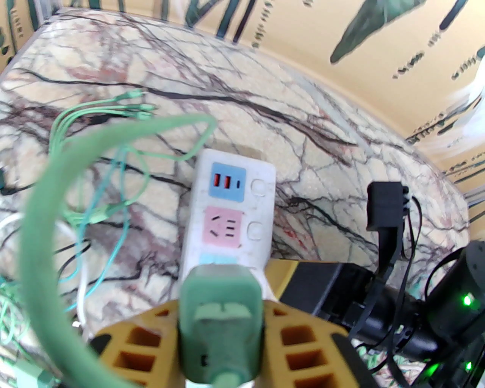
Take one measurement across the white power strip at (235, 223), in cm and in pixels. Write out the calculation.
Physical size ≈ 7.7 cm
Edges: (190, 216), (272, 229)
Apparent size = √((272 − 190)² + (229 − 216)²) = 83 px
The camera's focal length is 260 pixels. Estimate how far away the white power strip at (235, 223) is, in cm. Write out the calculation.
Depth = focal length × physical size / apparent size = 260 × 7.7 / 83 = 24.1 cm
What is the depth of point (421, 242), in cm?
33.7
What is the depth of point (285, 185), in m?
0.286
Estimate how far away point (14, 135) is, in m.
0.214
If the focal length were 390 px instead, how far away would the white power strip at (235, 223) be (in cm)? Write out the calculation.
Depth = focal length × physical size / apparent size = 390 × 7.7 / 83 = 36.2 cm
